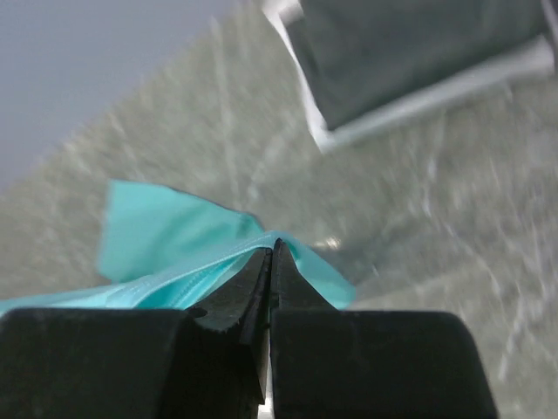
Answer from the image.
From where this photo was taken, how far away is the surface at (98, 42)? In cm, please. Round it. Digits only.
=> 48
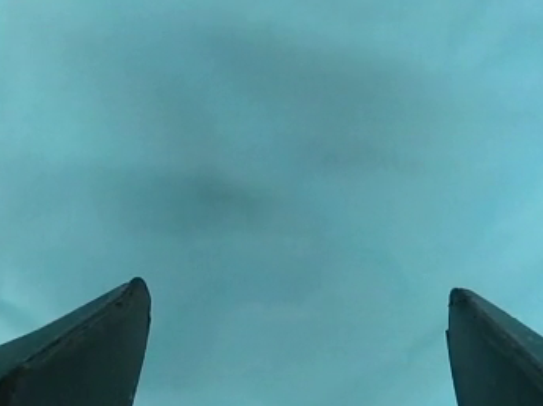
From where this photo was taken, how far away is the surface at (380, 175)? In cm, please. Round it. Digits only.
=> 26
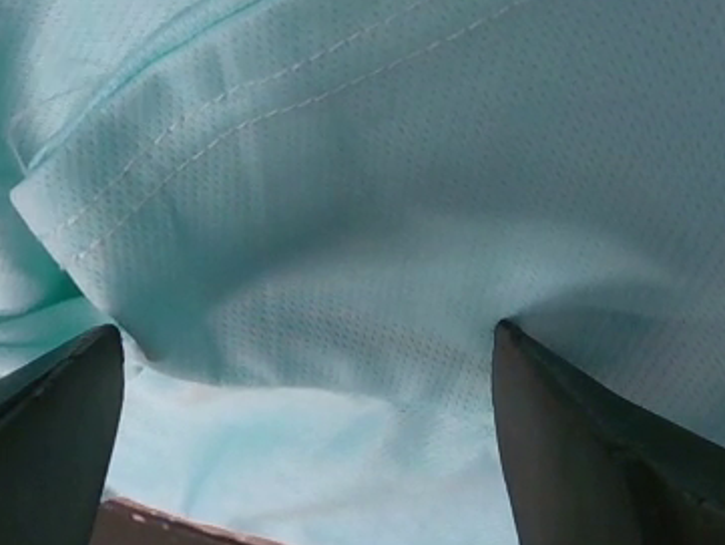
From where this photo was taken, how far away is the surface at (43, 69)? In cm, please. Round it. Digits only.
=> 14
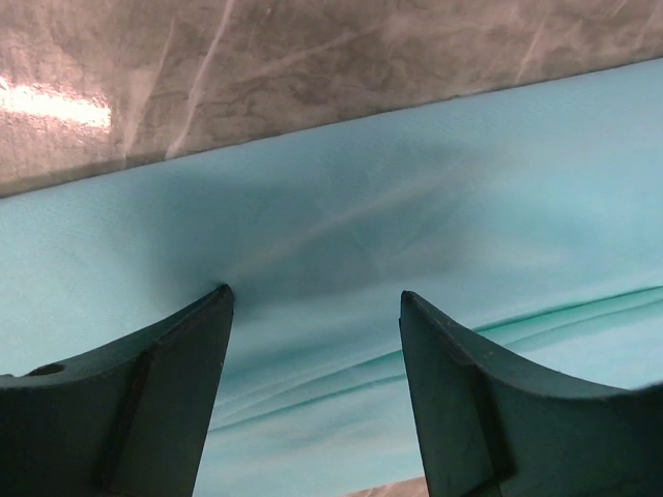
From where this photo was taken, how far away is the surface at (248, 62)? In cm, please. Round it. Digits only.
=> 11
